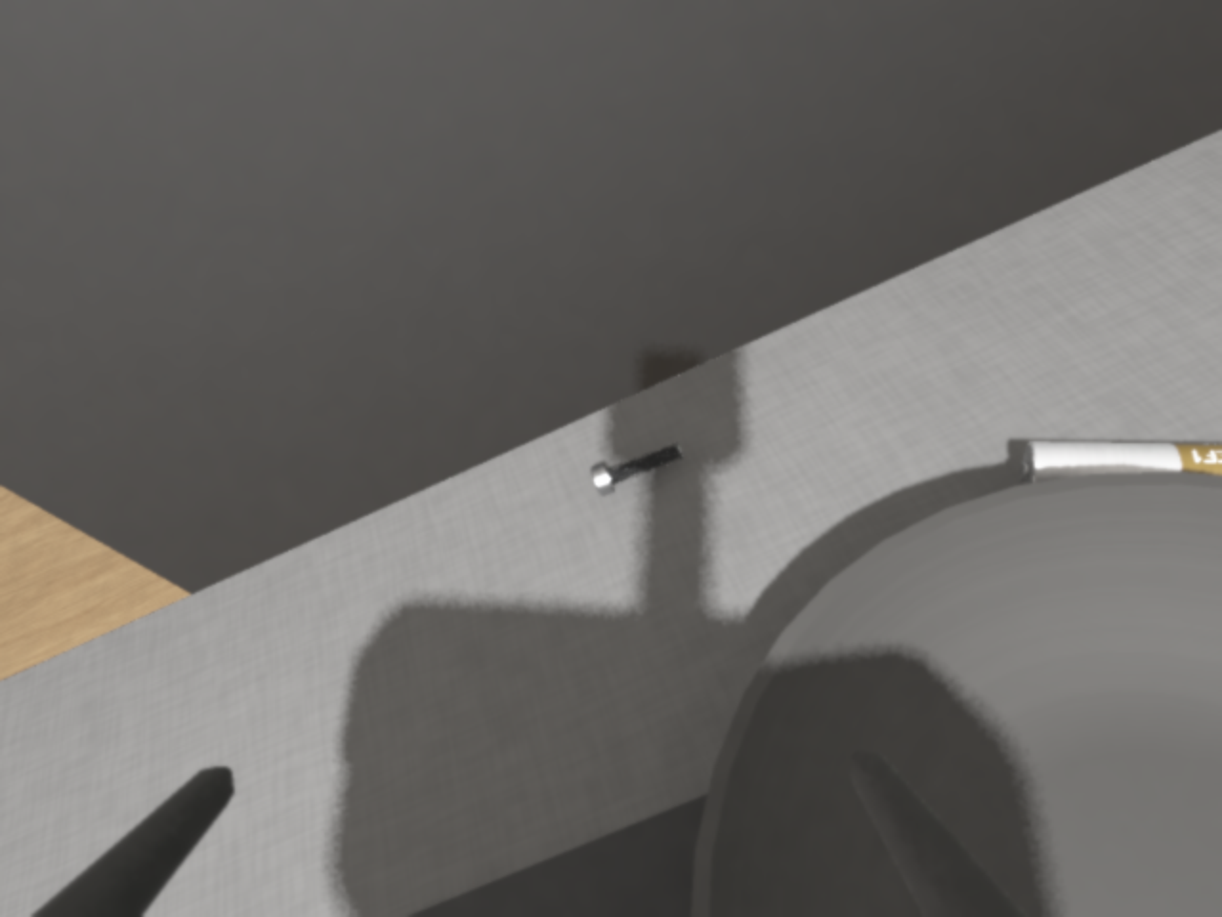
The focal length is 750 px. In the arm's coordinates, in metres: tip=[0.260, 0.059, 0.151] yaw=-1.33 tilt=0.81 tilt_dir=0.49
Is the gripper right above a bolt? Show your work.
Bolt: at (632, 469)
Where the gripper would land, going straight down: (645, 839)
Gap right in the picture ≈ 0.002 m
Gap up in the picture ≈ 0.093 m
Picture right, in the arm's axes = (cos(yaw), sin(yaw)) = (cos(-1.33), sin(-1.33)) = (0.238, -0.971)
Picture up, in the arm's axes = (-sin(yaw), cos(yaw)) = (0.971, 0.238)
Move = gap right · picture right + gap up · picture up = 0.002 · (0.238, -0.971) + 0.093 · (0.971, 0.238) = (0.091, 0.020) m
Goal = tip + move = (0.260, 0.059) + (0.091, 0.020) = (0.351, 0.079) m
Distance to move = √(0.091² + 0.020²) = 0.093 m
Lined up (within 0.02 m)? 0.093 ≥ 0.02, so no
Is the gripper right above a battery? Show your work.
Battery: at (1116, 459)
Where the gripper would land, going straight down: (645, 839)
Gap right in the picture ≈ 0.115 m
Gap up in the picture ≈ 0.069 m
Picture right, in the arm's axes = (cos(yaw), sin(yaw)) = (cos(-1.33), sin(-1.33)) = (0.238, -0.971)
Picture up, in the arm's axes = (-sin(yaw), cos(yaw)) = (0.971, 0.238)
Move = gap right · picture right + gap up · picture up = 0.115 · (0.238, -0.971) + 0.069 · (0.971, 0.238) = (0.094, -0.095) m
Goal = tip + move = (0.260, 0.059) + (0.094, -0.095) = (0.354, -0.036) m
Distance to move = √(0.094² + (-0.095)²) = 0.134 m
Lined up (within 0.02 m)? 0.134 ≥ 0.02, so no
